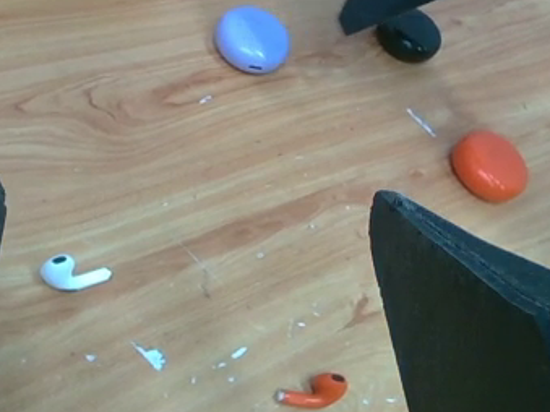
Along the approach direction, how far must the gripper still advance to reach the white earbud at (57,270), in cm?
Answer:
4.8 cm
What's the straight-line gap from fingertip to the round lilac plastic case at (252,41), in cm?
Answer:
26.5 cm
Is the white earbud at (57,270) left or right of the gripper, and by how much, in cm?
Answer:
left 5.8 cm
